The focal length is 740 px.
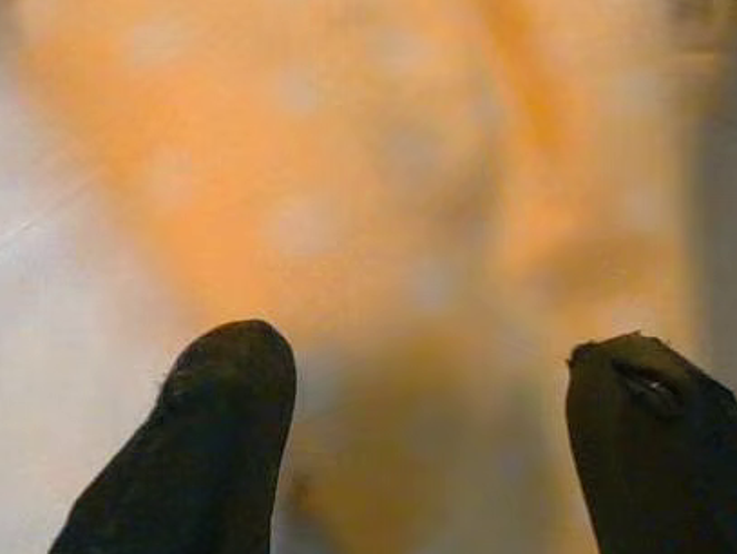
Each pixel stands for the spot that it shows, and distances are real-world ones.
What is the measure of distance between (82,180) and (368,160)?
5.9 centimetres

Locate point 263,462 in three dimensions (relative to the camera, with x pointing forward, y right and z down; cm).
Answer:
(8.1, -1.2, 2.1)

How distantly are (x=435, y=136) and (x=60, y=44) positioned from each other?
0.270 feet

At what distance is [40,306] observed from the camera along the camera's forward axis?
143 mm

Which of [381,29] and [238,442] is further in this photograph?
[381,29]

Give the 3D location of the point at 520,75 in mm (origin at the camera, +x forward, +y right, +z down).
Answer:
(172, 35, -46)

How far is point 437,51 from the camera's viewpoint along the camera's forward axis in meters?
0.165

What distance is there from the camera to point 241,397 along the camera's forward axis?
79mm

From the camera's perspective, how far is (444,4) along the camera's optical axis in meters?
0.167

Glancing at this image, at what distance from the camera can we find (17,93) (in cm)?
16.4

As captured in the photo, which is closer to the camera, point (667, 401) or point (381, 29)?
point (667, 401)

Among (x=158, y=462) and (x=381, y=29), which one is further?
(x=381, y=29)

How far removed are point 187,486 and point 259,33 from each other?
110mm

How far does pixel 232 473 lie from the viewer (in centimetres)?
6.9

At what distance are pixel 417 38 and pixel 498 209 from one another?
41 millimetres

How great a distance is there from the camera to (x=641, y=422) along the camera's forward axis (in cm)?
8.0

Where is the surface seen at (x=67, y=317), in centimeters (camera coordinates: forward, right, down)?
(14.2, -5.8, 0.8)

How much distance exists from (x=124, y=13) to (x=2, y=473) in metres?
0.094

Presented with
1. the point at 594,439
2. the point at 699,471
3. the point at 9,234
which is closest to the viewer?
the point at 699,471

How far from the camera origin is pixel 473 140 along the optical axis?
0.538 feet

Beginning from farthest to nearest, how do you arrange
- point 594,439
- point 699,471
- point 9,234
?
point 9,234 > point 594,439 > point 699,471

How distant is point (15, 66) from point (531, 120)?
0.116 meters

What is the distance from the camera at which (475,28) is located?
16.9 cm
